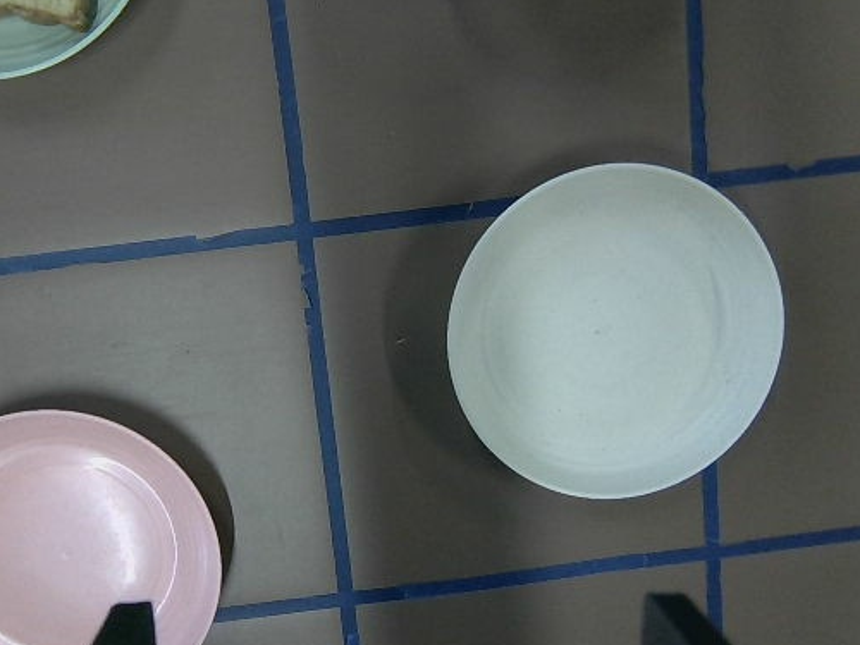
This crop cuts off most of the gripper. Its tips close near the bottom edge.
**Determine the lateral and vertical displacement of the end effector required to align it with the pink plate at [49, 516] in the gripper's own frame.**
Left: 19.3 cm, down: 9.9 cm.

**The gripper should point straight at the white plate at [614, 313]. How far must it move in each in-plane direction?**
Right: 15.9 cm, up: 3.0 cm.

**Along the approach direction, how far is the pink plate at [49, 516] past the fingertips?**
~33.3 cm.

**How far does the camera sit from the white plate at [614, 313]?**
~49.1 cm.

